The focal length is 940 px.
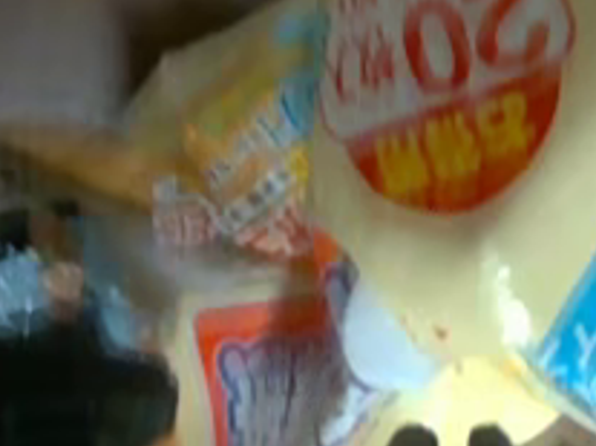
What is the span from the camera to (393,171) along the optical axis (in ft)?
0.44

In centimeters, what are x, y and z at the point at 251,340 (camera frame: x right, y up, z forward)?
(-0.8, -2.3, 19.0)

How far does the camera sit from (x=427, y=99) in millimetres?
129

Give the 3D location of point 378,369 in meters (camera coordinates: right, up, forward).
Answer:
(0.014, -0.024, 0.155)

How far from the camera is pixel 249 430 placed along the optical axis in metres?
0.19

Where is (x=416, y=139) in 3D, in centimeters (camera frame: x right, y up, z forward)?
(1.7, 1.2, 13.1)

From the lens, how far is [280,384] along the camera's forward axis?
187 millimetres

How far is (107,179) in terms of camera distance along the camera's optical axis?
0.20 meters

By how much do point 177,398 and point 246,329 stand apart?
0.02 meters

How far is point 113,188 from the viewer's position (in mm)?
199

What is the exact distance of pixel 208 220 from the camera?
193mm

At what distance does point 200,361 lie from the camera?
0.626 ft

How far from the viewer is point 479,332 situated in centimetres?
12.9
